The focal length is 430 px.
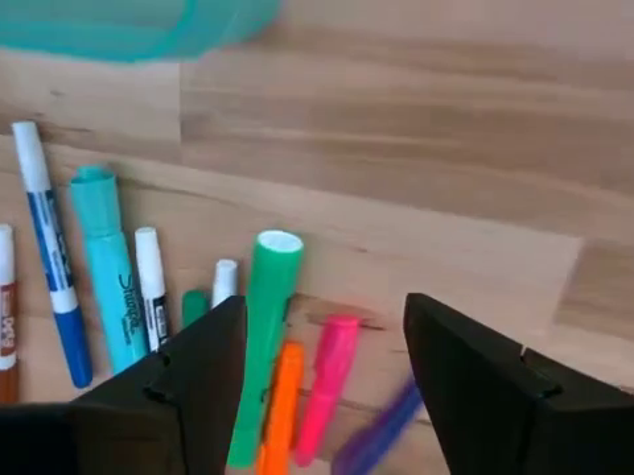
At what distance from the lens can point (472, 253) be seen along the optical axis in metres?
0.150

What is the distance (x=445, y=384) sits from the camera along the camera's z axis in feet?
0.280

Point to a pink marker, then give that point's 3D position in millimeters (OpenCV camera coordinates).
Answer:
[321,387], at (2, 62, 178)

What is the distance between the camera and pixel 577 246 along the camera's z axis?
0.463 feet

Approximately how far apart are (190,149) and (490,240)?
11.3cm

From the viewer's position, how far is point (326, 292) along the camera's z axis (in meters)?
0.170

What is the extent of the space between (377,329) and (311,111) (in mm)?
86

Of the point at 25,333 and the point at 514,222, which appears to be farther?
the point at 25,333

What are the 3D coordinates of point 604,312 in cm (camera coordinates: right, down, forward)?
(9.5, 2.5, 14.7)

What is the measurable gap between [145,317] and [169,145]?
0.077m

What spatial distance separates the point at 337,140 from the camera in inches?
5.79

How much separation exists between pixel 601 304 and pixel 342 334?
8.8 centimetres

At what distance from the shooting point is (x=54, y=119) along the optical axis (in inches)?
6.75

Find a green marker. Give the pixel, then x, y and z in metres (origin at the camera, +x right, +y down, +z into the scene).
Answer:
(259, 355), at (-0.023, 0.048, 0.172)

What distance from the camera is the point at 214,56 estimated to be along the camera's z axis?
14.6 centimetres

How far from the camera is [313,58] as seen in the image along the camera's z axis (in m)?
0.139

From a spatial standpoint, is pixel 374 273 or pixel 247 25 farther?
pixel 374 273

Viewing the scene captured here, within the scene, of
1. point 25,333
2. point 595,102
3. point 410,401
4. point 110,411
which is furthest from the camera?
point 25,333

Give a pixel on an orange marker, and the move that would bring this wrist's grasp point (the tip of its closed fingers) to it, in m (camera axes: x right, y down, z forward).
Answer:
(280, 416), offset (-0.020, 0.060, 0.079)

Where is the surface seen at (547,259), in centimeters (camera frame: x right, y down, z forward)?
(7.5, 0.7, 14.5)
